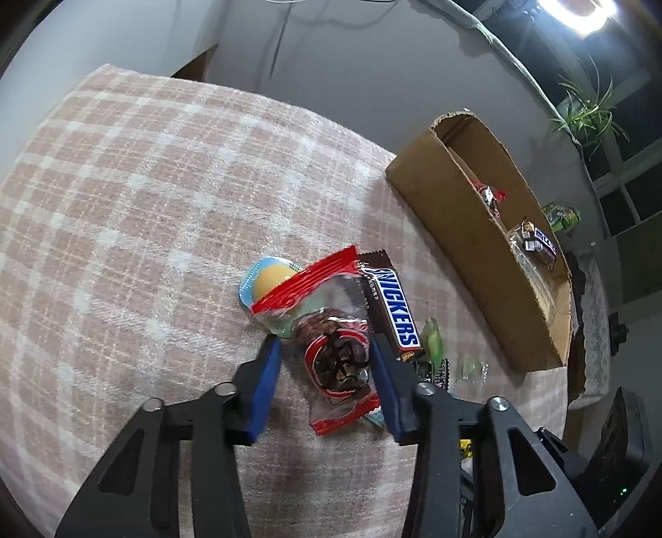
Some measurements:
Query: Guess how far pixel (x=396, y=327) is from the lens. In mm, please. Leave out the unit.
Result: 136
Query: Guess how far the Snickers at (x=393, y=306) is from the lens. In mm, please. Leave out the unit.
Result: 139
Query: Guess how far the soft checked cloth at (x=124, y=199) is from the lens. In mm, please. Leave out the unit.
Result: 109
Query: Guess how far pixel (x=304, y=403) is from the lens. In mm, please. Leave out the unit.
Result: 122
Query: Guess how far pixel (x=173, y=216) is from the lens. In mm, please. Leave out the unit.
Result: 121
